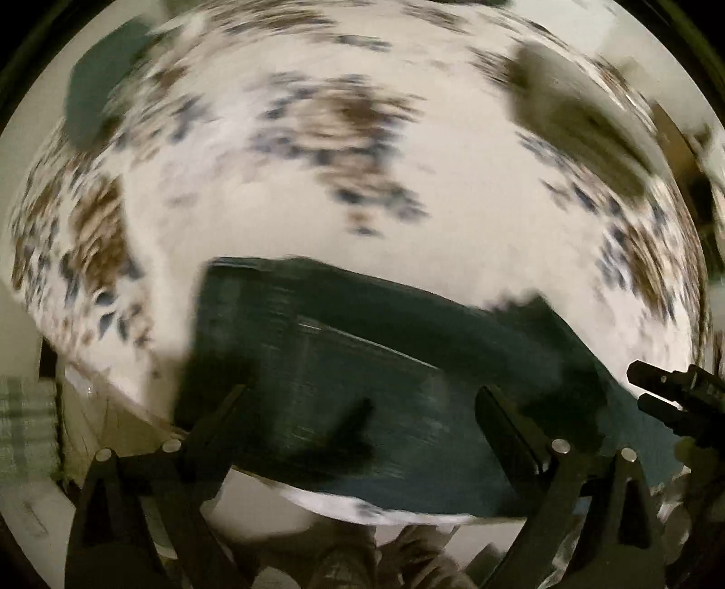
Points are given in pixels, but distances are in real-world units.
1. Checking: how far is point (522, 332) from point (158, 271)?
About 32.6 centimeters.
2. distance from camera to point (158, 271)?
About 20.2 centimeters.
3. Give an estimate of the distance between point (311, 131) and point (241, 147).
About 7.3 centimeters.
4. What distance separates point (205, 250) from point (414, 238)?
About 17.6 centimeters.
